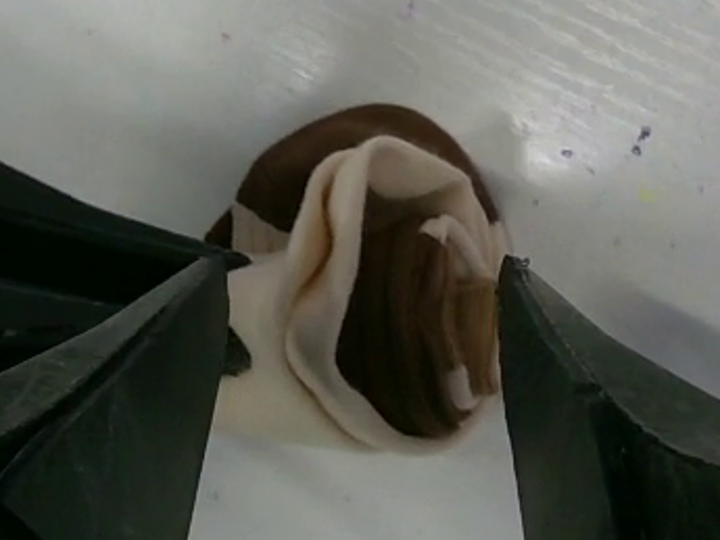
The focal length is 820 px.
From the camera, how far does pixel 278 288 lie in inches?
6.78

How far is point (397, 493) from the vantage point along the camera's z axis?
0.218 metres

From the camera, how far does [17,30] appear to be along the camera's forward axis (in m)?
0.269

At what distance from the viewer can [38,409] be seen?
0.084 m

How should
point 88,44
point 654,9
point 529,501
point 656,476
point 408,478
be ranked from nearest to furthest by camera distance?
point 656,476 < point 529,501 < point 654,9 < point 408,478 < point 88,44

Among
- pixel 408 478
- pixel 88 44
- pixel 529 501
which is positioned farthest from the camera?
pixel 88 44

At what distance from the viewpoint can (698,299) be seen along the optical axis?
167 mm

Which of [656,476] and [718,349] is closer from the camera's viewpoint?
[656,476]

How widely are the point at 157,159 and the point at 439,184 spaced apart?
10.4 centimetres

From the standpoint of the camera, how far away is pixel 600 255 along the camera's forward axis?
0.176 metres

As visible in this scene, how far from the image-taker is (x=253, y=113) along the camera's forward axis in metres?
0.221

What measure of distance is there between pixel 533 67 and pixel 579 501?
0.375ft

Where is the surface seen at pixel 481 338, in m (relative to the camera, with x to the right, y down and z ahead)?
(0.026, 0.014, 0.178)

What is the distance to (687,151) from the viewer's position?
6.37 inches

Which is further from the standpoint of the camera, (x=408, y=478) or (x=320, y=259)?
(x=408, y=478)

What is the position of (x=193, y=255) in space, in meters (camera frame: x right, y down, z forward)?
(-0.037, -0.004, 0.182)

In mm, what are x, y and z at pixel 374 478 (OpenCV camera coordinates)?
(4, 54, 221)

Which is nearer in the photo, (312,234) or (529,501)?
(529,501)

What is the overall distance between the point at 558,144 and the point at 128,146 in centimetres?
13.6

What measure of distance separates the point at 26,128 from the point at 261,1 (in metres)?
0.109

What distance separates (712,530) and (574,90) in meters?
0.135

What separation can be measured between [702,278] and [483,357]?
0.048 meters

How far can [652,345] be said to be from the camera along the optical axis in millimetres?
173
